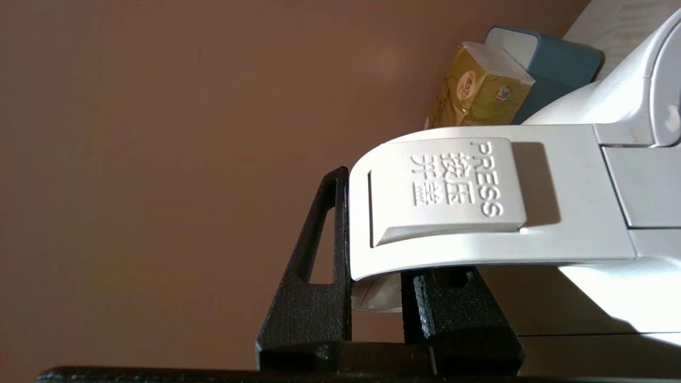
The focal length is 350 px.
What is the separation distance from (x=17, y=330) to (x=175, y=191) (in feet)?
1.010

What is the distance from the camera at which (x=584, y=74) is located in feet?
1.339

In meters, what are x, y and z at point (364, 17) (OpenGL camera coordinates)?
(0.034, 0.249, -0.487)

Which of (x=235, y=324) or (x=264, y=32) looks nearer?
(x=264, y=32)

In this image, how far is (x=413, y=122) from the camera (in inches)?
21.16

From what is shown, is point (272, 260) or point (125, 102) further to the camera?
point (272, 260)

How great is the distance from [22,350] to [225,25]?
55.3 centimetres

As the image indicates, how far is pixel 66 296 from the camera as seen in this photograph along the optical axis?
1.639 feet

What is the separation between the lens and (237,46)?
46.5 centimetres

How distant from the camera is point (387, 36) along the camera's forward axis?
49.9cm

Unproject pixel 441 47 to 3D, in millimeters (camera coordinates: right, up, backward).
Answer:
(151, 220, -517)

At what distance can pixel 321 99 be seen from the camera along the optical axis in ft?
1.650

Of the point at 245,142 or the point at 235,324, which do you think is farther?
the point at 235,324

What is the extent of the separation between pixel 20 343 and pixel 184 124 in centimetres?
40.5

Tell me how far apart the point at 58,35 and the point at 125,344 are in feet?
1.439

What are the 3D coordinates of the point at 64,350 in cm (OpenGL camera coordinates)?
(-41.4, -23.5, -51.8)

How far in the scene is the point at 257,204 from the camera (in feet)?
1.706

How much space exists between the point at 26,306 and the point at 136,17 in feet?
1.418

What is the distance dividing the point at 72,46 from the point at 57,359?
1.484ft

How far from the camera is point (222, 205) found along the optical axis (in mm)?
510

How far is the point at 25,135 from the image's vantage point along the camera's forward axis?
44.6 cm
